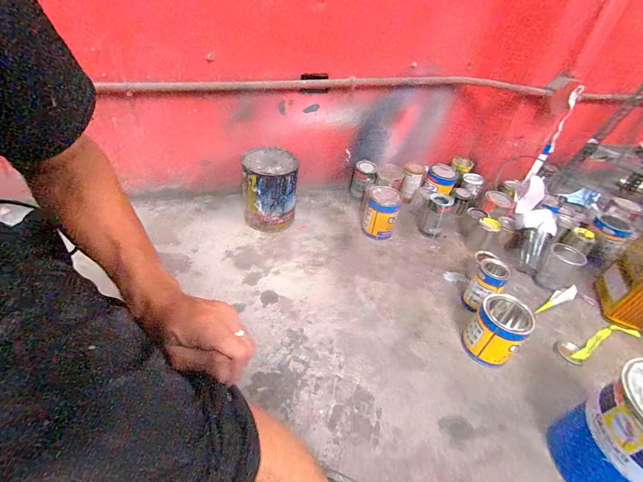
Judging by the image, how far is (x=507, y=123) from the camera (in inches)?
43.03

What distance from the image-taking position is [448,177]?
111.6 centimetres

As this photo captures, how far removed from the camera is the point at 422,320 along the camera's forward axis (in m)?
0.796

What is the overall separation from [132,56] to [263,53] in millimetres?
321

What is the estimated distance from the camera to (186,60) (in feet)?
2.704

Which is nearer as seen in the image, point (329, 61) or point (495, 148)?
point (329, 61)

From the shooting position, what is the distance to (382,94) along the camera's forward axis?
3.289ft

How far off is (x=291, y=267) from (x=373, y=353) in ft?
1.049

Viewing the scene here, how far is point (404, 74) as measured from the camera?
98.9cm

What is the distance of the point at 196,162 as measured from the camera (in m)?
0.995

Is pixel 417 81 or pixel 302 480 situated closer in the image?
pixel 302 480

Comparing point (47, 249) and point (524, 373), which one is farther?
point (524, 373)

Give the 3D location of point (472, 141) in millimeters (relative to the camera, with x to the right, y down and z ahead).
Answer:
(549, -363, 1175)

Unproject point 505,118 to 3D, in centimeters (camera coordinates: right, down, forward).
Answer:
(61.9, -41.0, 108.3)

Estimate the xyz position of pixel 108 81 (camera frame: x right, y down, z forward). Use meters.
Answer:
(-0.518, -0.388, 0.785)

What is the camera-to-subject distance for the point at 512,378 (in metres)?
0.694

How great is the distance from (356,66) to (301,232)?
53.7cm

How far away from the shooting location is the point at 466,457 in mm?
569

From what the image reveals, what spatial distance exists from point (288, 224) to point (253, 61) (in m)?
0.465

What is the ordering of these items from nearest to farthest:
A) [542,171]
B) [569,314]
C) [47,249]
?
[47,249], [569,314], [542,171]

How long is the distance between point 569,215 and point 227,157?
111.8 cm

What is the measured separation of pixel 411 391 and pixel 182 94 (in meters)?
0.921

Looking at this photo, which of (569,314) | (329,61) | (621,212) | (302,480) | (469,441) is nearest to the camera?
(302,480)
